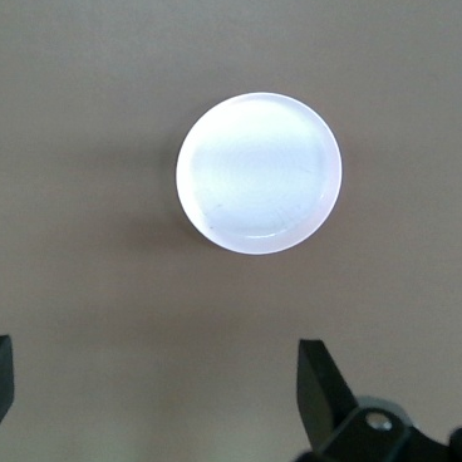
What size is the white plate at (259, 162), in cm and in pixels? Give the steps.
Physical size ≈ 18.5 cm
Edge pixels: (176, 173), (340, 173)
Size in pixels = 340 - 176 = 164 px
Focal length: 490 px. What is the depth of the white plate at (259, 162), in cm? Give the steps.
Distance = focal length * physical size / size in pixels = 490 * 18.5 / 164 = 55.3 cm
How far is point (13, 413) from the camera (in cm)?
62.6
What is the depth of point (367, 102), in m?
0.54
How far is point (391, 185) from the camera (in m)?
0.56
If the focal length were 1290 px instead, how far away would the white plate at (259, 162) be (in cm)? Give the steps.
Distance = focal length * physical size / size in pixels = 1290 * 18.5 / 164 = 145.5 cm
